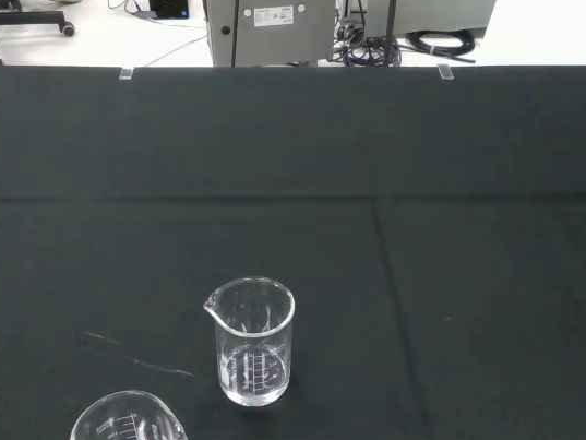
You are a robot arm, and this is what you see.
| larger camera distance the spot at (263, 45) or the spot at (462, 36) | The spot at (462, 36). |
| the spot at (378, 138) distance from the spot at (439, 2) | 1.7 metres. |
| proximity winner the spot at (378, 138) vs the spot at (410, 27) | The spot at (378, 138). |
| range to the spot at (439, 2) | 2.4 metres. |
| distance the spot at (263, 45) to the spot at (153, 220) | 1.5 metres. |
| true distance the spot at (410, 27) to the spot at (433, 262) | 1.9 metres. |
